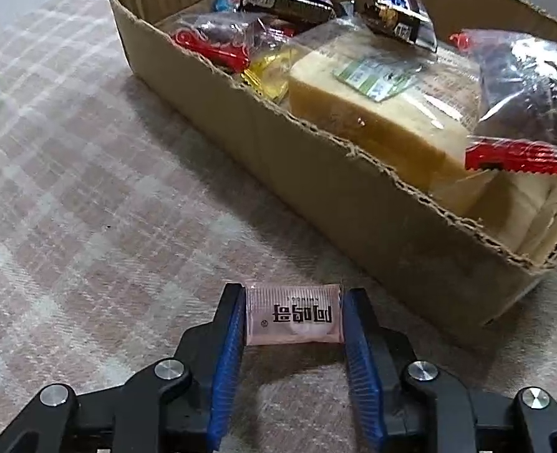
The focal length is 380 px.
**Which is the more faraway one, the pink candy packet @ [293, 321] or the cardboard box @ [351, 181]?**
My answer is the pink candy packet.

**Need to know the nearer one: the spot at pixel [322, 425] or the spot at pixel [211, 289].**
The closer one is the spot at pixel [322, 425].

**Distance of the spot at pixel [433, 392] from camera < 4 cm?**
No.

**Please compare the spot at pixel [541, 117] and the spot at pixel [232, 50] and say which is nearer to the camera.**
Pretty sure it's the spot at pixel [541, 117].

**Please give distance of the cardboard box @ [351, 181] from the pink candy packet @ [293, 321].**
About 5.3 cm, straight-line.

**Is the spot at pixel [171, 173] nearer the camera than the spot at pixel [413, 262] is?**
No.

